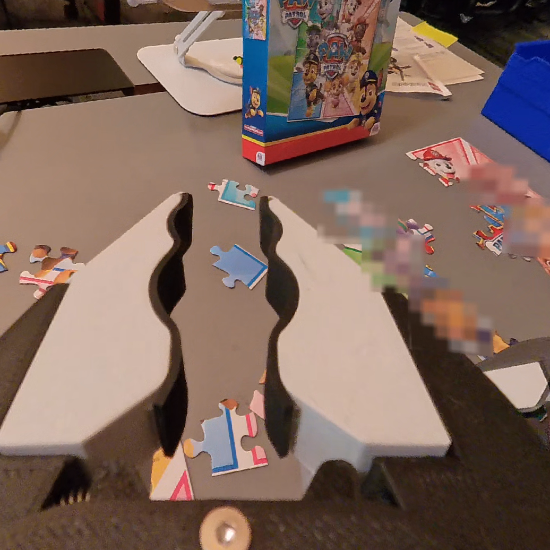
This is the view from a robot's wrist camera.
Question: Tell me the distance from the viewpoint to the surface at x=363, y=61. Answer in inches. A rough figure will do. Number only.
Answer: 18

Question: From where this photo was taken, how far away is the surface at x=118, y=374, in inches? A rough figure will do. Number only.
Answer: 3

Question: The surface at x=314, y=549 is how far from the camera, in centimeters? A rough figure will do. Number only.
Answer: 5

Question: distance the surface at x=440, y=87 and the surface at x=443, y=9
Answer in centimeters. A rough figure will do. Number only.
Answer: 227

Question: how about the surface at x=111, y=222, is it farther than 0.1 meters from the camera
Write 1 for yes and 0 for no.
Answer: 1

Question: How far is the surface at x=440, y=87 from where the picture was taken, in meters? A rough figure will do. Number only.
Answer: 0.67

